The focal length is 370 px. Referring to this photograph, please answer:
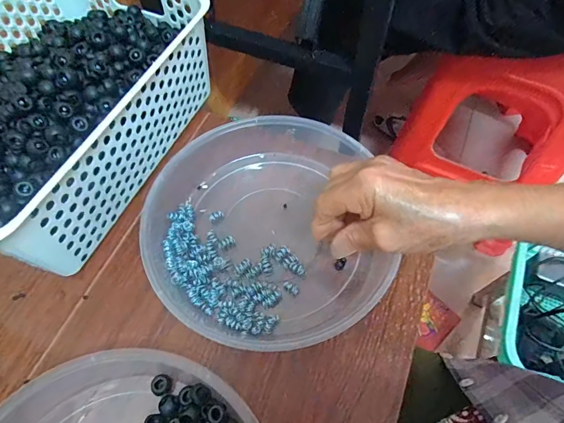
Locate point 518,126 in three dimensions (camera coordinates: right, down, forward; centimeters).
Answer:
(72.1, -25.8, 113.2)

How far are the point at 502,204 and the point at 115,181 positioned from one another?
0.31 meters

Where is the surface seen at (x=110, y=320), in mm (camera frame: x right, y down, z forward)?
(-152, 96, 329)

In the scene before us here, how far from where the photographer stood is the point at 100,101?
12.33 inches

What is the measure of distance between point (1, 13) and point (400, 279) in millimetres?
493

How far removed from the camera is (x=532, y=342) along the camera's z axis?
0.59m

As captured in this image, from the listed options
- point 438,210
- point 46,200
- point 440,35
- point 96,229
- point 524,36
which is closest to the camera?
point 438,210

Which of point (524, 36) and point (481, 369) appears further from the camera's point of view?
point (524, 36)

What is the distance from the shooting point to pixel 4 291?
0.35 metres

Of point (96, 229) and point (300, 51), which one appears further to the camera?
point (300, 51)

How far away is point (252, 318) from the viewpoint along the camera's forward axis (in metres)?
0.32

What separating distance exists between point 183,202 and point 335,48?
308 millimetres

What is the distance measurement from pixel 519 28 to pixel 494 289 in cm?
56.7

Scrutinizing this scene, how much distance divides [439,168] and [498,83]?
219 millimetres

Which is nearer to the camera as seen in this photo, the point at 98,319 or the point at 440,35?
the point at 98,319

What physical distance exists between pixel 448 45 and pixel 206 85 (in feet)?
1.34

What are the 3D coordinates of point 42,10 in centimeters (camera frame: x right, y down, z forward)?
(-27.7, -23.3, 42.9)

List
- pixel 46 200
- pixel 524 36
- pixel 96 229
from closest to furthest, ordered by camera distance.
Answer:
1. pixel 46 200
2. pixel 96 229
3. pixel 524 36

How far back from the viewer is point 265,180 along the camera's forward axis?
404mm

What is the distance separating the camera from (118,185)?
1.153ft

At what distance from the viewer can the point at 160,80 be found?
34.7cm

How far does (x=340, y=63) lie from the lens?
20.51 inches

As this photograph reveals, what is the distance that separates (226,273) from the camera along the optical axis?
13.40 inches
